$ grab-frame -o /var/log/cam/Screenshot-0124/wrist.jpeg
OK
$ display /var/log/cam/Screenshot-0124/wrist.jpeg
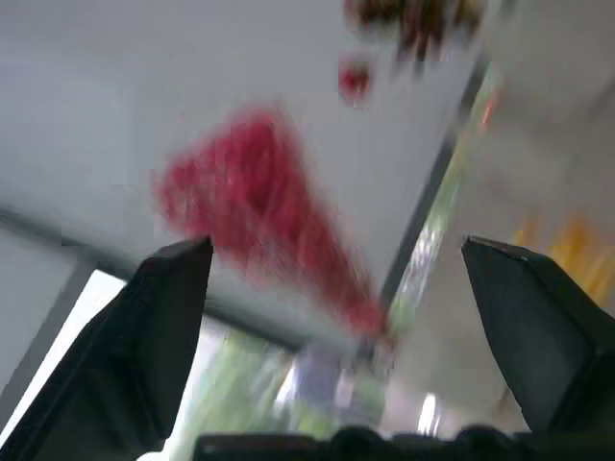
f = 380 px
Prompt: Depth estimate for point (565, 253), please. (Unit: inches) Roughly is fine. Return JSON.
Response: {"answer_in": 10}

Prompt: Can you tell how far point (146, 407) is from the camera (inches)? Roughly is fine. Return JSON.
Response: {"answer_in": 3}

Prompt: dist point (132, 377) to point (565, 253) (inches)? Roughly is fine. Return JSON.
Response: {"answer_in": 11}

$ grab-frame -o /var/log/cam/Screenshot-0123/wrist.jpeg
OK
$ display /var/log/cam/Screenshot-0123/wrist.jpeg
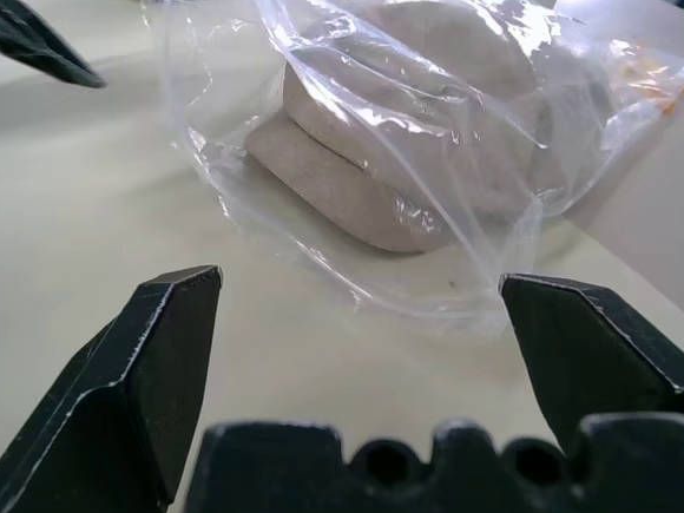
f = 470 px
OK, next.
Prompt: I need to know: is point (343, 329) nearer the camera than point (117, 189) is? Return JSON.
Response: {"answer": true}

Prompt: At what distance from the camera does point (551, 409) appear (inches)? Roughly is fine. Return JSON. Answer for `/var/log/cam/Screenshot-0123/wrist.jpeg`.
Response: {"answer_in": 3}

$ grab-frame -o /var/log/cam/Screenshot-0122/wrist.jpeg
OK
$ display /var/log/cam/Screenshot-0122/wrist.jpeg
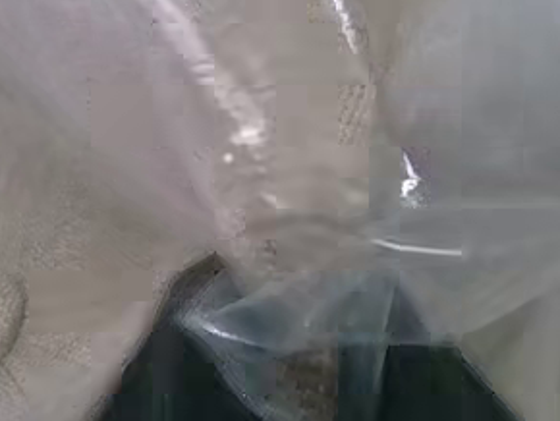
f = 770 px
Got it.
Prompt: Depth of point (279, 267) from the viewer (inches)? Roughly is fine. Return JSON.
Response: {"answer_in": 3}

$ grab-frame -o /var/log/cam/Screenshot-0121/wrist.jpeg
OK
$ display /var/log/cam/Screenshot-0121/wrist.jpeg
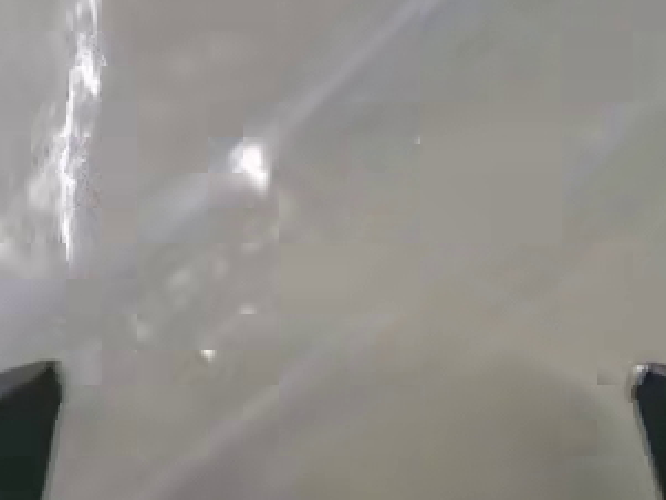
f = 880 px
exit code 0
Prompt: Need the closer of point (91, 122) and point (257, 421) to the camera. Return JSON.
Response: {"answer": "point (257, 421)"}

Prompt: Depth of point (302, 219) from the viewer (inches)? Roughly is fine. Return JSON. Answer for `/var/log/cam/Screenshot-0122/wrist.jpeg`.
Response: {"answer_in": 3}

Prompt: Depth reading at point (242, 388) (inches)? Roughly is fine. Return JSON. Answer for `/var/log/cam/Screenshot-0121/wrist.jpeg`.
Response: {"answer_in": 4}

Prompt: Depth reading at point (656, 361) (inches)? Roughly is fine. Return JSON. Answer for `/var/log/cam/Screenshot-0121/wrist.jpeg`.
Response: {"answer_in": 4}

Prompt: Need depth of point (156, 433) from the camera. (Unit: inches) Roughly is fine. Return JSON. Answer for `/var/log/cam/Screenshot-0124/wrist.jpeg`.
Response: {"answer_in": 3}

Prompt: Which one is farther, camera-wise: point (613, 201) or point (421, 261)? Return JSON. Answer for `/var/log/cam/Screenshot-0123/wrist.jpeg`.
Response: {"answer": "point (613, 201)"}

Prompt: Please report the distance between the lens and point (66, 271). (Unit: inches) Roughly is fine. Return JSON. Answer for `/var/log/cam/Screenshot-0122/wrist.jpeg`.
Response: {"answer_in": 5}

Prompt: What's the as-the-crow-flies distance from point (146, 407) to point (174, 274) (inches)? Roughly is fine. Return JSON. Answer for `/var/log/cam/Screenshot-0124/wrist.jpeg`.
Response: {"answer_in": 1}

